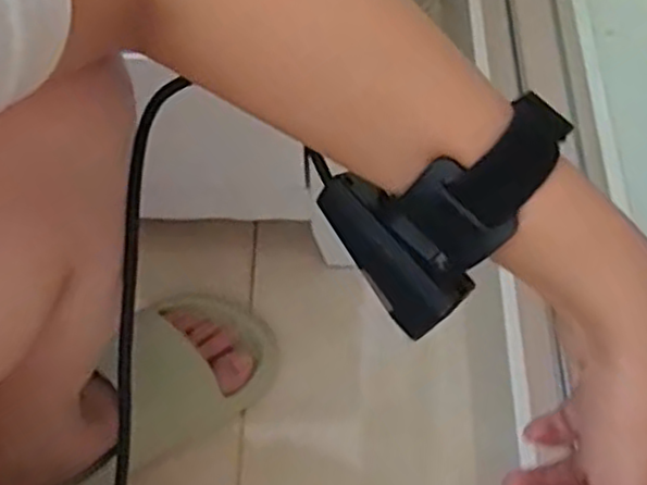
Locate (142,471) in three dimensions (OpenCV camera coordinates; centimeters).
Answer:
(-13.3, 16.9, 58.8)

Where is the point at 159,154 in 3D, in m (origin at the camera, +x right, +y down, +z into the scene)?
(-0.108, -0.059, 0.521)

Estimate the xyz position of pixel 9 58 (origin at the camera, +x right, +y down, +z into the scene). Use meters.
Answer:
(-0.075, -0.044, 0.189)

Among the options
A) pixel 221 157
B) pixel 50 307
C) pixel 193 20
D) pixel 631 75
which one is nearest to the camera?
pixel 193 20

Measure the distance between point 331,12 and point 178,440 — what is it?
17.20 inches

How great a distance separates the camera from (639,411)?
10.40 inches

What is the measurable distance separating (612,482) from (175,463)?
0.39 meters

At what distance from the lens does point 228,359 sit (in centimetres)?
61.1

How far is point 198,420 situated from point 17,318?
339mm

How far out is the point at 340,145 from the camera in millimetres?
257

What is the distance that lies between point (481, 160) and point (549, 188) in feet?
0.09

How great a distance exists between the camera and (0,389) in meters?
0.32

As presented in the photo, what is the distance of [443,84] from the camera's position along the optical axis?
241 mm

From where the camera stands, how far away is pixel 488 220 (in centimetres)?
24.8

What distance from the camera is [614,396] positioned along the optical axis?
0.872 ft

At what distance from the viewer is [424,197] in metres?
0.26

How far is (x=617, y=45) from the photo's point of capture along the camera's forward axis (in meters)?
0.62

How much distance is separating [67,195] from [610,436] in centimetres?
20.6

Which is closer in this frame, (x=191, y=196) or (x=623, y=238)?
(x=623, y=238)

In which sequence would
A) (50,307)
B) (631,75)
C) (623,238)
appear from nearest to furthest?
1. (623,238)
2. (50,307)
3. (631,75)

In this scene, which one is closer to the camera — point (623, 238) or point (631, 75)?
point (623, 238)

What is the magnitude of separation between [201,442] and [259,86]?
41.3cm

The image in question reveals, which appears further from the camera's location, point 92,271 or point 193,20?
point 92,271
